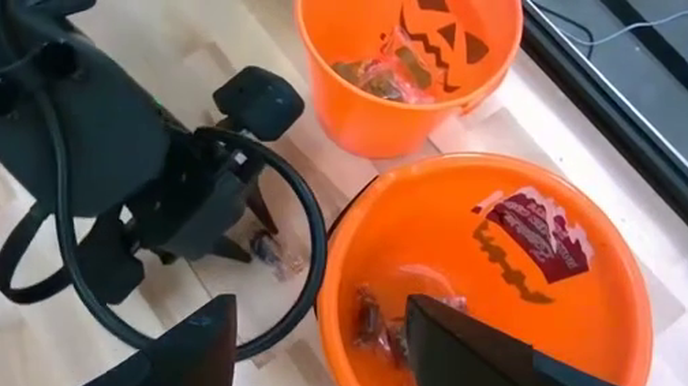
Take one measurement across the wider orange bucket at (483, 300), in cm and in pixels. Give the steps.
Real size ≈ 16.9 cm
Edges: (328, 366), (620, 235)
Size in pixels = √((620 - 328)² + (366 - 235)²) = 320 px
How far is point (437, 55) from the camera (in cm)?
37.8
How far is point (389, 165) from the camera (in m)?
0.38
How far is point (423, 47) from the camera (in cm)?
38.3
